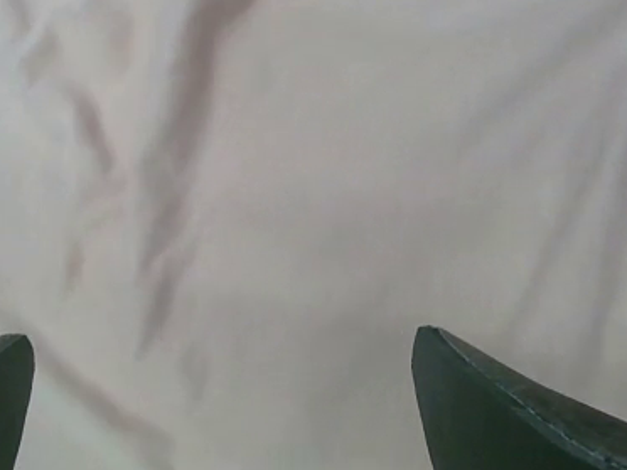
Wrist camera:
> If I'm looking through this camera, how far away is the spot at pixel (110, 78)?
32.8 cm
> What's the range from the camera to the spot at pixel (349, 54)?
29.2 cm
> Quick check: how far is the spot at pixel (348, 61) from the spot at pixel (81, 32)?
14.1 cm
